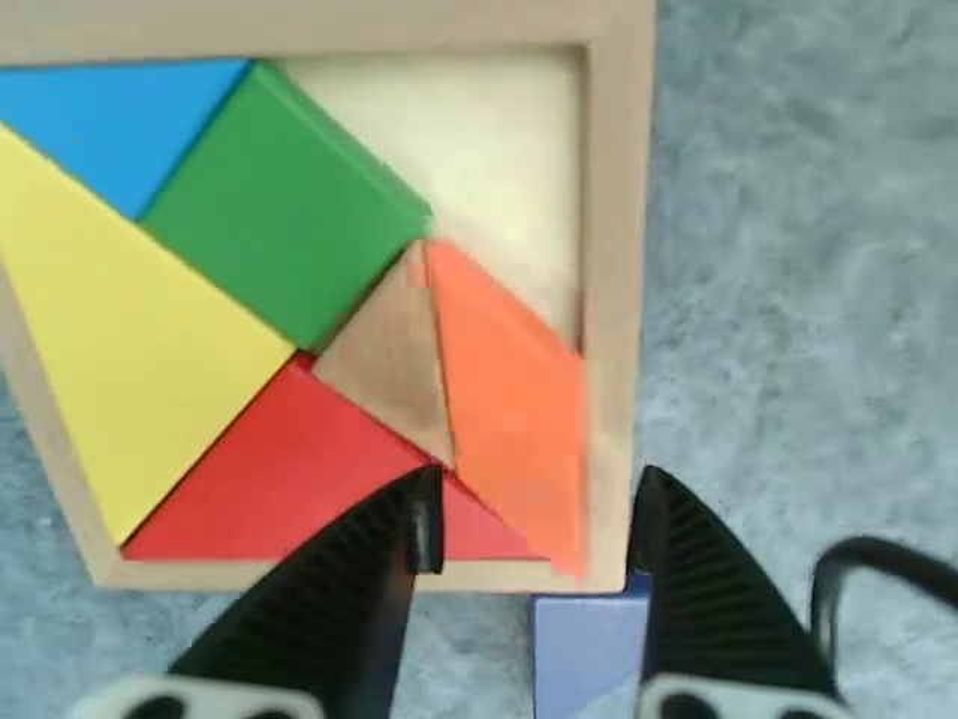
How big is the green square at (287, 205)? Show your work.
Physical size ≈ 3.5 cm
Endpoints: (219, 286), (348, 135)
Apparent size = sqrt((348 - 219)^2 + (286 - 135)^2) = 199 px
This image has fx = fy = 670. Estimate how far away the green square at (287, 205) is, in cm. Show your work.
Depth = focal length * physical size / apparent size = 670 * 3.5 / 199 = 11.8 cm
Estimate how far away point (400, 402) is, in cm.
12.7
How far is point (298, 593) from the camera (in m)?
0.09
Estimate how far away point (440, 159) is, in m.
0.11
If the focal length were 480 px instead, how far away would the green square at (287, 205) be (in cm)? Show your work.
Depth = focal length * physical size / apparent size = 480 * 3.5 / 199 = 8.4 cm
